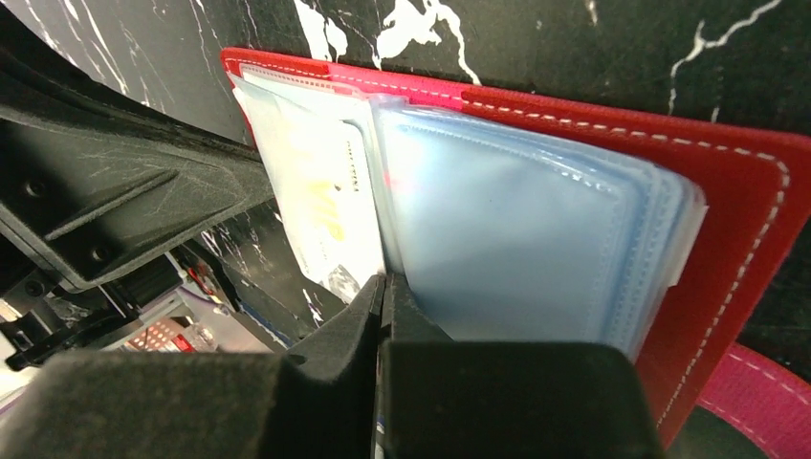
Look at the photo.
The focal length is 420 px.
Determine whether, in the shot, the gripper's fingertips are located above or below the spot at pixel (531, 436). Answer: above
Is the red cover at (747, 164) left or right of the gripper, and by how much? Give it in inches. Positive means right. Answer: 2.3
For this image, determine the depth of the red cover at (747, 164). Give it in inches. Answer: 2.4
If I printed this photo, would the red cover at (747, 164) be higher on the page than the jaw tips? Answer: yes
